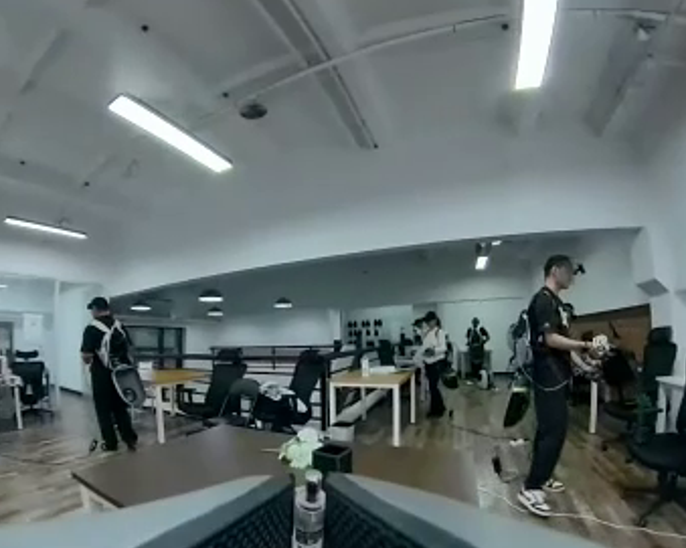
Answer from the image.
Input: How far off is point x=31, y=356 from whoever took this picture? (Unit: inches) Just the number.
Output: 114.2
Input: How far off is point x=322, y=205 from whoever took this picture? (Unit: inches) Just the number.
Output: 138.0
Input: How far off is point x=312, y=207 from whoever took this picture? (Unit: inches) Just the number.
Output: 139.6
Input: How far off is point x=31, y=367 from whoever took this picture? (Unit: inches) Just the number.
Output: 112.3
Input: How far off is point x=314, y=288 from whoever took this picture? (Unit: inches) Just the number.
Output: 205.6
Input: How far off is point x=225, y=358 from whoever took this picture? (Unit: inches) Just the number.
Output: 136.2
